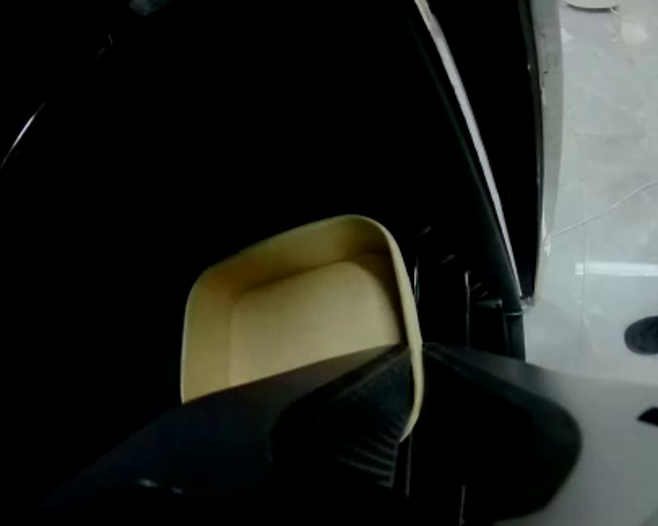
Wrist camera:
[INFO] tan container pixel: x=296, y=309
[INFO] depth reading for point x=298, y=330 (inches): 7
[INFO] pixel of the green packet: No green packet visible
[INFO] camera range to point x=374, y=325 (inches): 5
